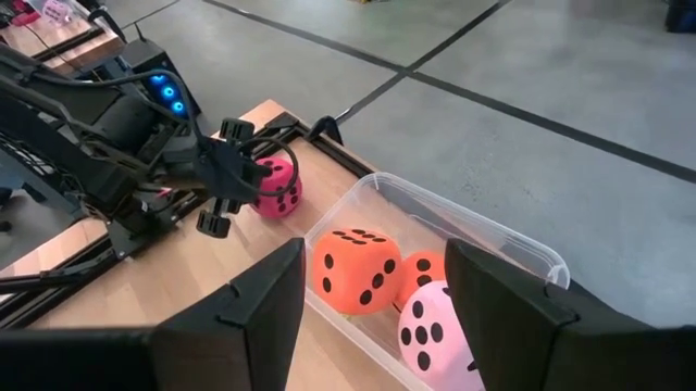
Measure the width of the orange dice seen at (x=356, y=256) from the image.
104 mm

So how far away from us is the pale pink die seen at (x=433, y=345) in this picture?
318 mm

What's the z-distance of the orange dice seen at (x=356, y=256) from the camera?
374 mm

